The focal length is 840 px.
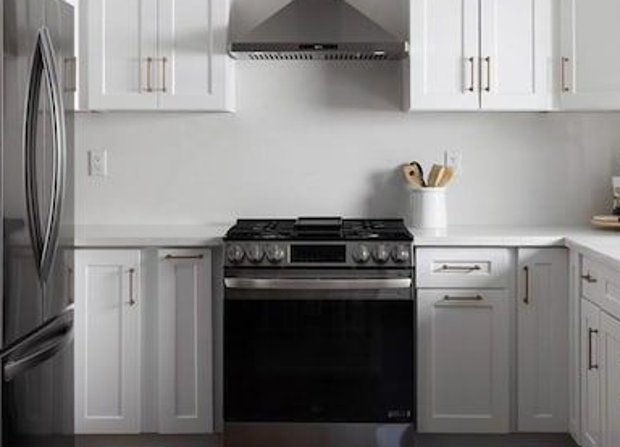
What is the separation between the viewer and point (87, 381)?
352 cm

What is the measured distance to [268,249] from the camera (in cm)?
339

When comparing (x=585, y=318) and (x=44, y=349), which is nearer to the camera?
(x=44, y=349)

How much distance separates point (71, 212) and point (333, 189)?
1.50m

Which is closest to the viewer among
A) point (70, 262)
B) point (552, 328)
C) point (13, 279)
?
point (13, 279)

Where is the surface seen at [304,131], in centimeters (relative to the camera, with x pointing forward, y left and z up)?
(397, 3, 44)

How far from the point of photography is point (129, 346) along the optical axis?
3505 millimetres

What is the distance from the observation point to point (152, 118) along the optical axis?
155 inches

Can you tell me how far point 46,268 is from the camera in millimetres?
2530

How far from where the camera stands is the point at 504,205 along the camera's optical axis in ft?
13.1

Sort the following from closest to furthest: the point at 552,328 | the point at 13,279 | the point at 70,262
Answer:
the point at 13,279 → the point at 70,262 → the point at 552,328

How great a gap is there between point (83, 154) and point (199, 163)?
556mm

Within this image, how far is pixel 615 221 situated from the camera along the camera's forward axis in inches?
146

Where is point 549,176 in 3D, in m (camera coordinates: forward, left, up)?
(3.97, -1.14, 0.22)

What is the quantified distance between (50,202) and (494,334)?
6.21ft

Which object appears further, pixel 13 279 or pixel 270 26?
pixel 270 26

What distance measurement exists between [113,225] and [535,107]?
199 cm

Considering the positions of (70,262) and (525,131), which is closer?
(70,262)

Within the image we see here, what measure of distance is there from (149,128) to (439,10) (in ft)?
4.78

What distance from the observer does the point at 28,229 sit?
2390mm

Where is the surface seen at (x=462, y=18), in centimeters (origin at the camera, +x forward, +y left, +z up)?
(361, -67, 90)

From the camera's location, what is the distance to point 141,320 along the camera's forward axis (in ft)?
11.5

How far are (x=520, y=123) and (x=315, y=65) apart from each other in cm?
101
